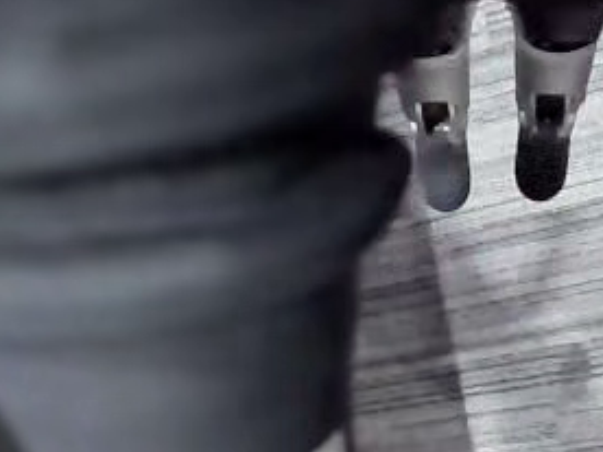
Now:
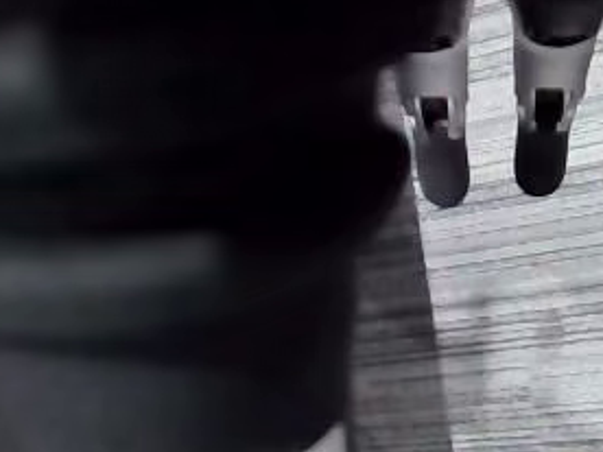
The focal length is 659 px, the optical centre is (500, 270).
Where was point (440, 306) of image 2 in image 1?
[462, 346]
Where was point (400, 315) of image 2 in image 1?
[418, 359]
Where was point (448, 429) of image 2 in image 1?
out of view
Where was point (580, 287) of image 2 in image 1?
out of view
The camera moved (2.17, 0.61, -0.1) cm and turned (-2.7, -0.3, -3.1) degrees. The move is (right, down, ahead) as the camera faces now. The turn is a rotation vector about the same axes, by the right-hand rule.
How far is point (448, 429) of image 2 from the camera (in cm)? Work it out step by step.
Same point in image 1: out of view, so can't triangulate
Estimated depth ≈ 62.6 cm
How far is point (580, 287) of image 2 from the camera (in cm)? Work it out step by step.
Same point in image 1: out of view, so can't triangulate
Estimated depth ≈ 57.3 cm
